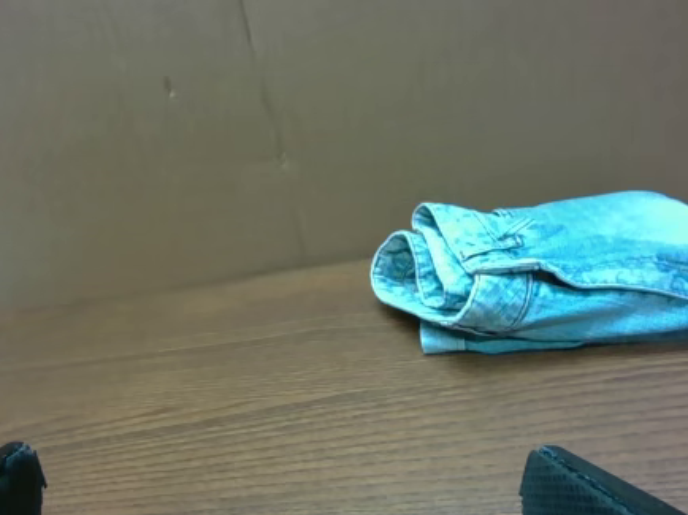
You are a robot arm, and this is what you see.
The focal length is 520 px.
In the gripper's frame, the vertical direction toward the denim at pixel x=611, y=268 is down.
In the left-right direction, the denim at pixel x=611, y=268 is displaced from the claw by 23.9 cm right.
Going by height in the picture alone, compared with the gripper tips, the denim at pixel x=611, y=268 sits higher.
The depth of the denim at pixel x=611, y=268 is 37.1 cm.
